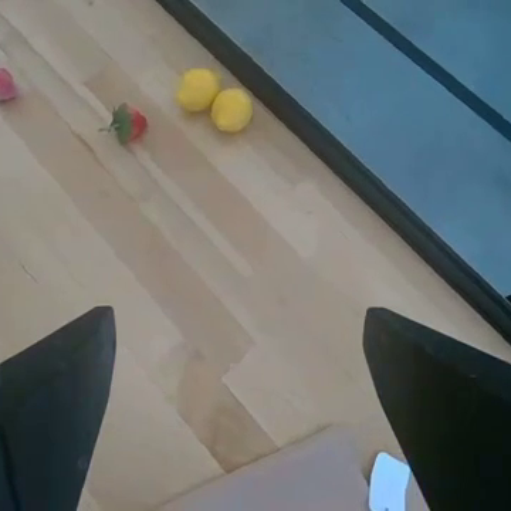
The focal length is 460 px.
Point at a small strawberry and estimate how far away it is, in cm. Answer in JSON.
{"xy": [129, 121], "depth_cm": 47.7}
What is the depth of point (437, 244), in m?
0.46
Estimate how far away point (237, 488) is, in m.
0.37
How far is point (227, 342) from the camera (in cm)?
42.4
